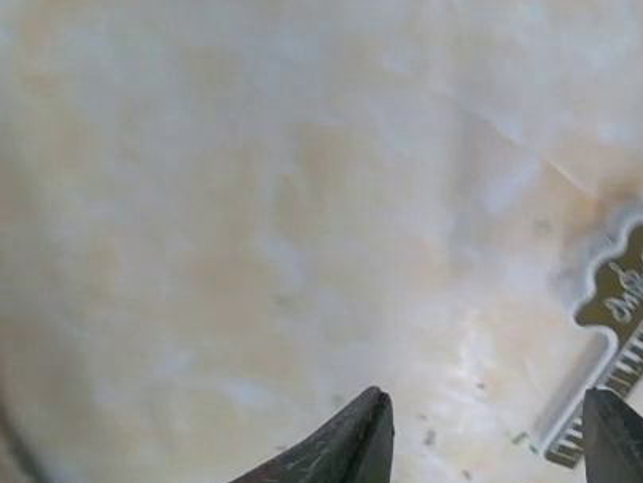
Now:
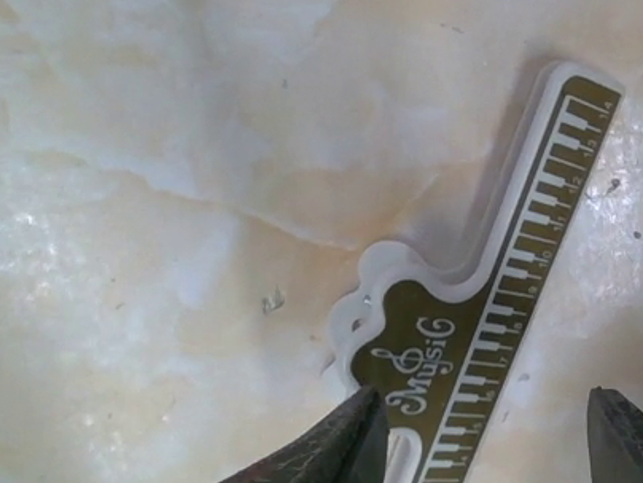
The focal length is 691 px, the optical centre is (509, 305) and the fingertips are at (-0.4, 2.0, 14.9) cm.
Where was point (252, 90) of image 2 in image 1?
[576, 82]
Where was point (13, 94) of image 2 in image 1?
[439, 57]
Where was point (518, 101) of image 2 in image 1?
out of view
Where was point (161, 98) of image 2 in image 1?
[520, 76]
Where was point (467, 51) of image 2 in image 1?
out of view
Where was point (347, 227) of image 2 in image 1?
[606, 185]
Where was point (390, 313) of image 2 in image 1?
[630, 241]
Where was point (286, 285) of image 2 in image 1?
[555, 215]
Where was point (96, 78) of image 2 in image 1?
[487, 57]
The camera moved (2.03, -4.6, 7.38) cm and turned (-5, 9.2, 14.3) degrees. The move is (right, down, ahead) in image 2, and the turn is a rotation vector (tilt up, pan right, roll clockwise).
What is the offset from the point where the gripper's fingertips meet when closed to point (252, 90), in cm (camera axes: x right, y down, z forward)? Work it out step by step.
Same point in image 1: (576, 82)
Lens distortion: small
Corrected for the turn = (576, 82) rotated by (5, -9.2, -14.3) degrees = (399, 17)
Shift in x = 399 - 252 = 147 px
Pixels from centre = 399 - 509 = -110 px
Depth = (focal length * move right - pixels from centre * move ahead) / shift = (691 * 2.03 - (-110) * 7.38) / 147 = (1402.73 - (-811.8)) / 147 = 2214.53 / 147 = 15.1 cm
Right of the camera = (x - centre x) * depth / focal length = (252 - 509) * 15.1 / 691 = -5.6 cm
Down from the camera = (y - centre y) * depth / focal length = (90 - 305) * 15.1 / 691 = -4.7 cm
From the fingertips = (right, down, depth) - fingertips = (-5.6, -4.7, 15.1) - (-0.4, 2.0, 14.9) = (-5.2, -6.7, 0.2) cm
Would closing now pinch that exact spot? no
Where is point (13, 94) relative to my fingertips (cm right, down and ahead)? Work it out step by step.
Same point in image 1: (439, 57)
Lens distortion: small
Corrected for the turn = (439, 57) rotated by (5, -9.2, -14.3) degrees = (248, 18)
Shift in x = 248 - 13 = 235 px
Pixels from centre = 248 - 509 = -261 px
Depth = (focal length * move right - pixels from centre * move ahead) / shift = (691 * 2.03 - (-261) * 7.38) / 235 = (1402.73 - (-1926.18)) / 235 = 3328.91 / 235 = 14.2 cm
Right of the camera ≈ -10.4 cm
Down from the camera ≈ -4.4 cm
From the fingertips = (right, down, depth) - fingertips = (-10.4, -4.4, 14.2) - (-0.4, 2.0, 14.9) = (-10.0, -6.4, -0.7) cm
Would closing now pinch that exact spot? no
